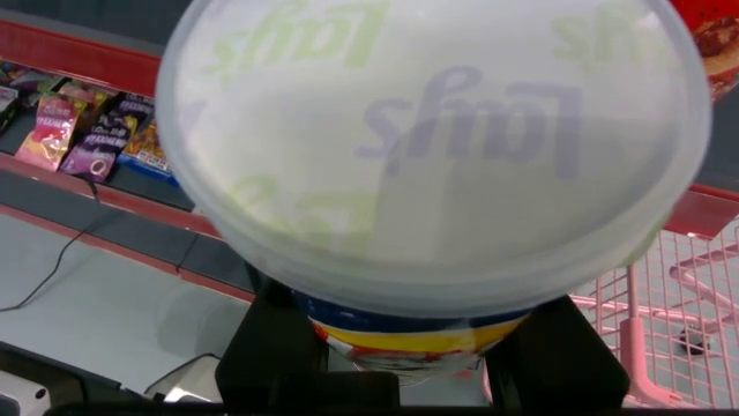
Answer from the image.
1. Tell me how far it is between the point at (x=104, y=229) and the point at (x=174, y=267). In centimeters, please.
26.5
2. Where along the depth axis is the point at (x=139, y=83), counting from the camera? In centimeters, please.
34.3
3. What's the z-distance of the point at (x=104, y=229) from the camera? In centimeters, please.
116.2
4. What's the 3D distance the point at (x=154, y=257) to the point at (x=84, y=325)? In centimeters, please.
30.3
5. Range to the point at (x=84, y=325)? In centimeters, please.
114.5
